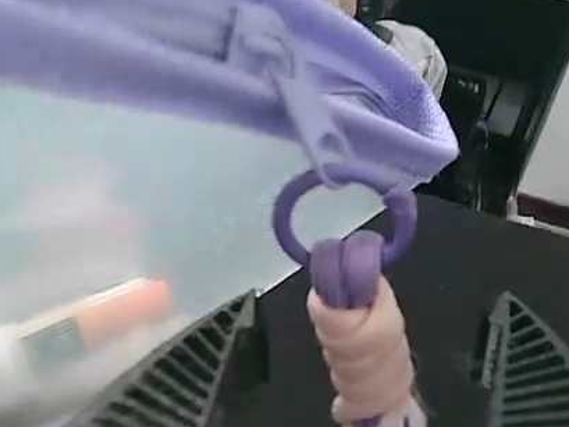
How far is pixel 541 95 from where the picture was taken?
59.91 inches

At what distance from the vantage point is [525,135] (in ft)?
5.235

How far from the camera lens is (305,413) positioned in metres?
0.309

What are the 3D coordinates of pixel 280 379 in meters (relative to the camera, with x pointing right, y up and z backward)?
(-0.002, -0.084, -0.325)

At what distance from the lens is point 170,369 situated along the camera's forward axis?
10.0 centimetres

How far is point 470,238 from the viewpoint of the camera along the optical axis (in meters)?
0.424

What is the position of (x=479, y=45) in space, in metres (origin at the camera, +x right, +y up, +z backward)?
(0.477, 0.413, -1.516)

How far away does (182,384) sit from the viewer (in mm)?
97

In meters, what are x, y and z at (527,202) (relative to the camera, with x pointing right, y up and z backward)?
(0.681, 0.031, -1.733)

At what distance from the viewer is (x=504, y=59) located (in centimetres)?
151.7

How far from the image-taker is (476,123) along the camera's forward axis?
1619mm

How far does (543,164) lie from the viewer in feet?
5.475
